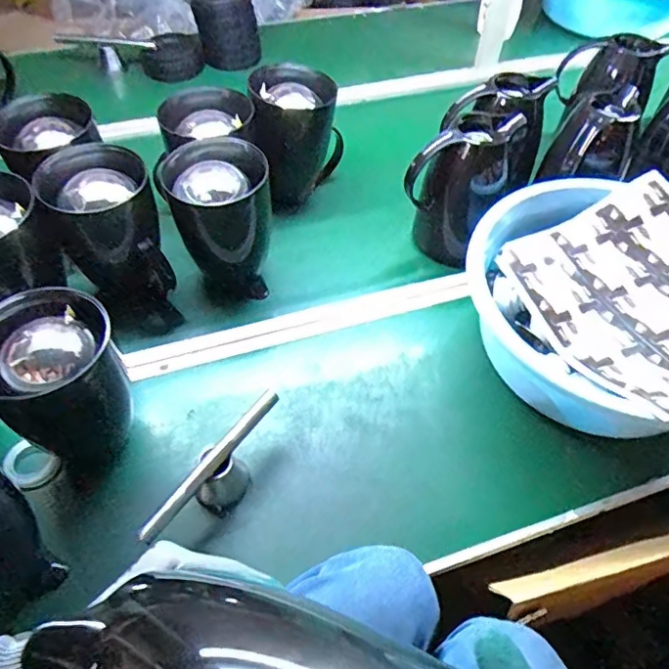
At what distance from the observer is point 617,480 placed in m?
0.662

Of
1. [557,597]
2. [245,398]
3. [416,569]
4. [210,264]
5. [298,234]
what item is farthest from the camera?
[298,234]

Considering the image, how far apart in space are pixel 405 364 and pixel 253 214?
27.5cm

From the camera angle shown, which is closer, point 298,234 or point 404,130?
point 298,234

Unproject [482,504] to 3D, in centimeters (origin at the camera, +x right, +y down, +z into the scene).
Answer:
(16.7, 19.1, 62.5)

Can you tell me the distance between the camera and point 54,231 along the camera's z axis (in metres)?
0.653

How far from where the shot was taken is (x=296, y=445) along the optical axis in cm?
65.6

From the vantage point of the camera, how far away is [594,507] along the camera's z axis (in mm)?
631

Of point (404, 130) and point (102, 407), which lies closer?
point (102, 407)

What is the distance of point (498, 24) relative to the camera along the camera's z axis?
1149mm

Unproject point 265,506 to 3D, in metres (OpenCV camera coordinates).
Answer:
(-0.076, 0.190, 0.614)

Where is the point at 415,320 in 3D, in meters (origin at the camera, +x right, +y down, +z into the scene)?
(0.114, -0.020, 0.782)

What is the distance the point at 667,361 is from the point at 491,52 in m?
0.844

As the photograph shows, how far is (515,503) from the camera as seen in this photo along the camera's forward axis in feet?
2.063

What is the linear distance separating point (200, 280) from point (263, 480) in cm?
29.9

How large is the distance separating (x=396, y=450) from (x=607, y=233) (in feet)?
1.355

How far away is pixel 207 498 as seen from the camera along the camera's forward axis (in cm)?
60.5

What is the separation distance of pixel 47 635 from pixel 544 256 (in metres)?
0.682

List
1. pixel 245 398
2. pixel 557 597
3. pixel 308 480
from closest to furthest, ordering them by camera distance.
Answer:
pixel 557 597 → pixel 308 480 → pixel 245 398

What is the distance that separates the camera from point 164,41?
1.143 m

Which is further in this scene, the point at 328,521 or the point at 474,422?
the point at 474,422

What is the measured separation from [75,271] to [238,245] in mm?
221

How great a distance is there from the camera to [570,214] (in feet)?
2.516
